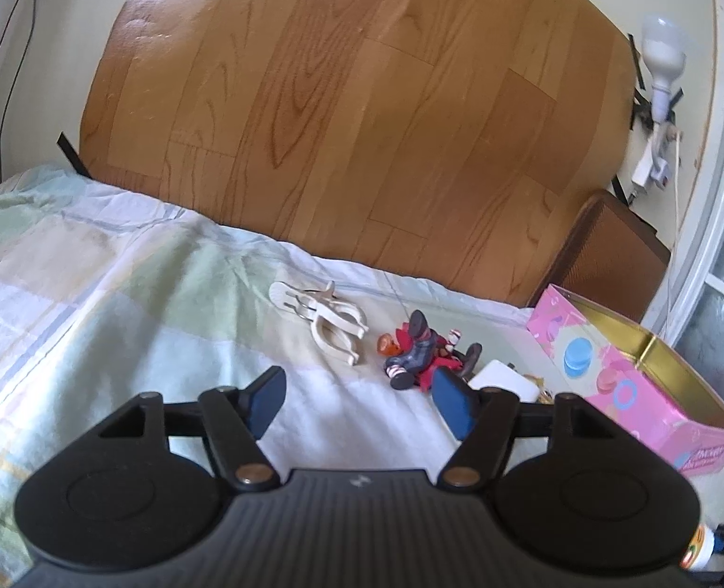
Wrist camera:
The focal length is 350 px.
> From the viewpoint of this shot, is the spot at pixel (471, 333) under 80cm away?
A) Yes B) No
A
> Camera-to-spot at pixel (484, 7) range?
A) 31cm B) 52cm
A
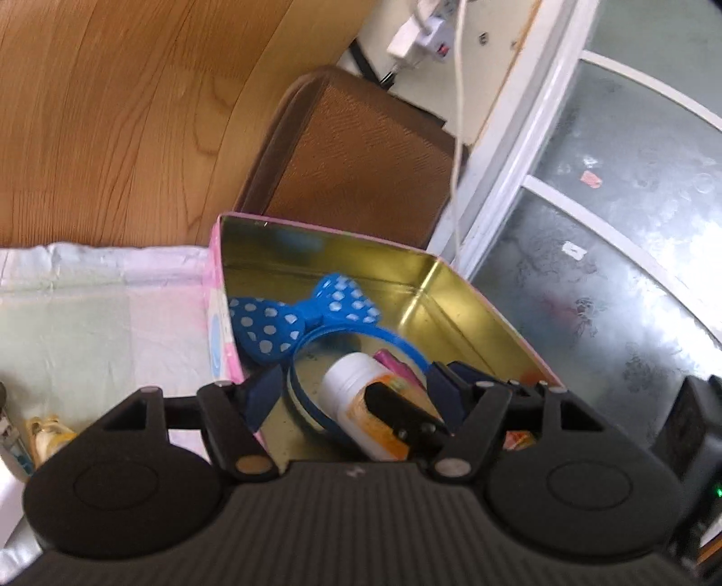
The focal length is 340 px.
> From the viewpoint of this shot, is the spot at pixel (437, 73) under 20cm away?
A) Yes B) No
B
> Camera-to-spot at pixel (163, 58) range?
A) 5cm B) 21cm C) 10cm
B
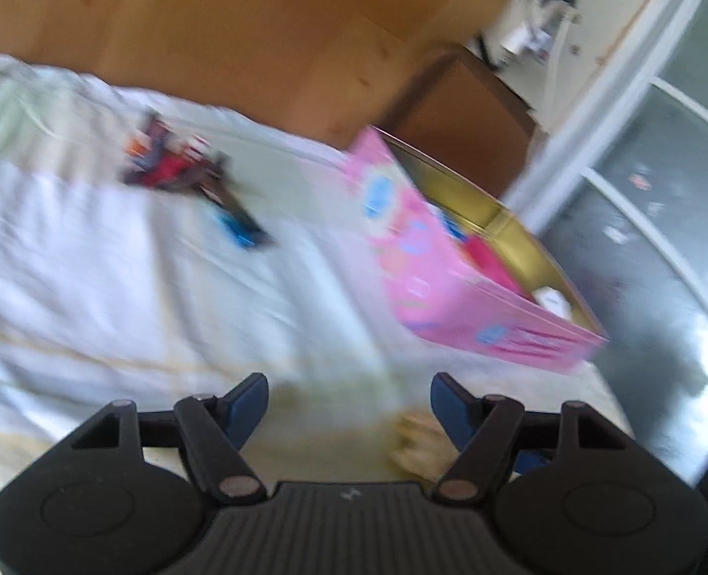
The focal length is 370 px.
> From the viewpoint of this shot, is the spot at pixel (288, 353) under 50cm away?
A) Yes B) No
A
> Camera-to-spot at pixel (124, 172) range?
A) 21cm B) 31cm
A
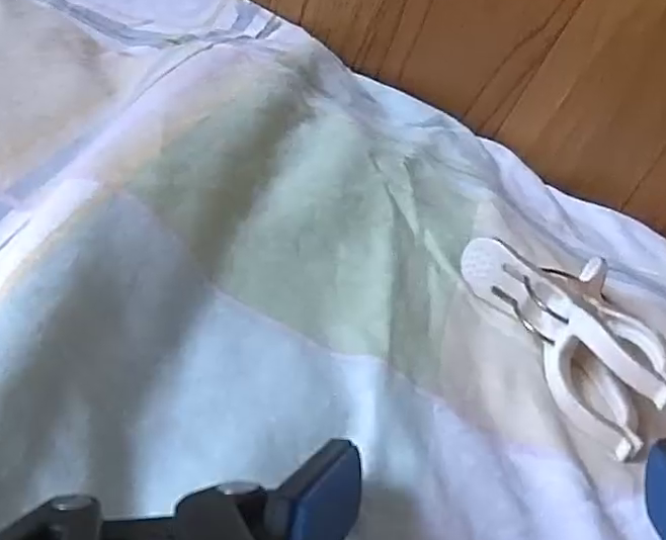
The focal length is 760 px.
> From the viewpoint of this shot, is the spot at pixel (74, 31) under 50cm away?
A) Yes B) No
A
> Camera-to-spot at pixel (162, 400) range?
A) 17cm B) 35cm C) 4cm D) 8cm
A
